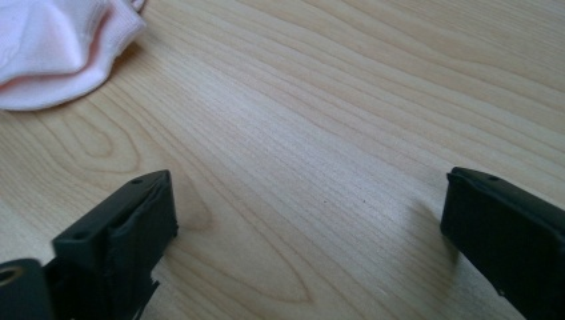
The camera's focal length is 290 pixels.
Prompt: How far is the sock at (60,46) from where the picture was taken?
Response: Around 0.120 metres.

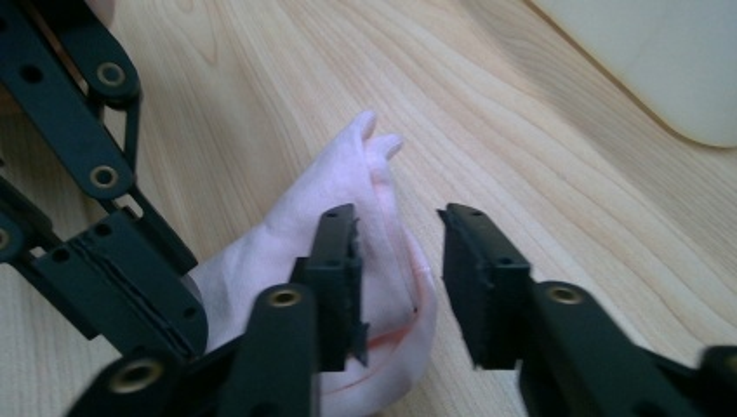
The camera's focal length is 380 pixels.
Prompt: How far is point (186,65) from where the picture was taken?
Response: Around 0.187 metres.

